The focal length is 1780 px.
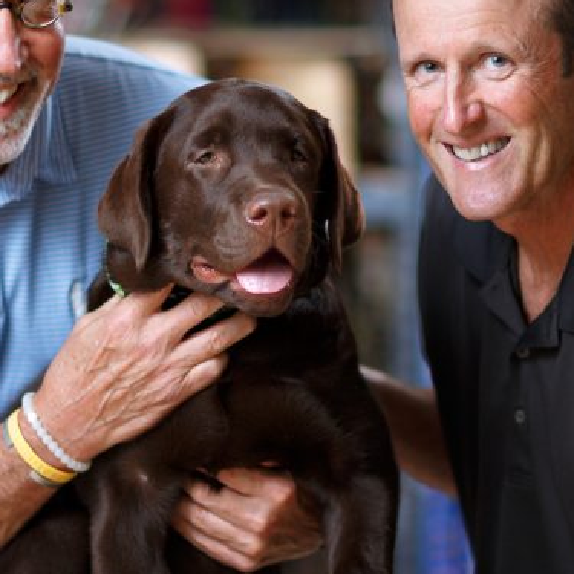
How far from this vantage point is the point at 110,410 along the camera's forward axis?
7.20 ft

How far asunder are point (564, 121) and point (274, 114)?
0.36 meters

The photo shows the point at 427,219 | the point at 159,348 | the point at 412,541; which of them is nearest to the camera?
the point at 159,348

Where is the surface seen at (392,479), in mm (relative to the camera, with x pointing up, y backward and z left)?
(-243, -2250, -133)

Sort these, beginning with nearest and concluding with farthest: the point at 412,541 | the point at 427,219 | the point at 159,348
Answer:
the point at 159,348
the point at 427,219
the point at 412,541

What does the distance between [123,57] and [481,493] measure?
89 cm

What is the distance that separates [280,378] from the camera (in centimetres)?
226

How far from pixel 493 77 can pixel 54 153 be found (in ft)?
2.37

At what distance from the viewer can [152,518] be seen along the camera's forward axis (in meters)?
2.25

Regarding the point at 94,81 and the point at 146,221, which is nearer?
the point at 146,221

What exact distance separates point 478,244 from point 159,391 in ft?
1.74

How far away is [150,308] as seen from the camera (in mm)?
2248

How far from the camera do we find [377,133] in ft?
15.1

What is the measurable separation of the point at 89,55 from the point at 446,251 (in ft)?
2.10

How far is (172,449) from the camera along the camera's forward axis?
7.37 feet

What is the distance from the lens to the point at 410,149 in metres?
4.18

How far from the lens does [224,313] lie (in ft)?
7.54

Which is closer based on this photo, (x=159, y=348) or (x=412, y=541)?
(x=159, y=348)

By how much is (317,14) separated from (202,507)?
2970mm

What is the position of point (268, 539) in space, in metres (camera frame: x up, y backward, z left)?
(-0.32, -2.28, 0.02)

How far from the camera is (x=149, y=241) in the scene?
2.23 metres

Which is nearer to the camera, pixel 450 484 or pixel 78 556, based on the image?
pixel 78 556

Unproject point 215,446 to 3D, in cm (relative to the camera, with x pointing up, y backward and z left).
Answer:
(-20, -227, 9)
